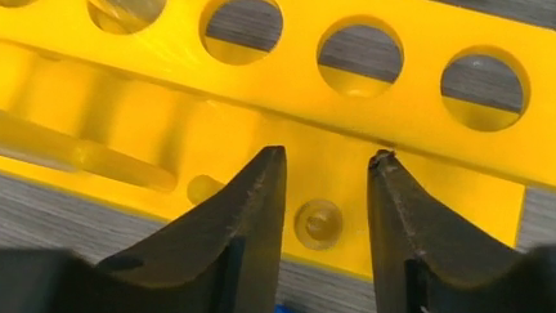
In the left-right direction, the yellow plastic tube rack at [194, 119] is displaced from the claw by 51 millimeters to the left.
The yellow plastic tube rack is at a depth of 216 millimeters.
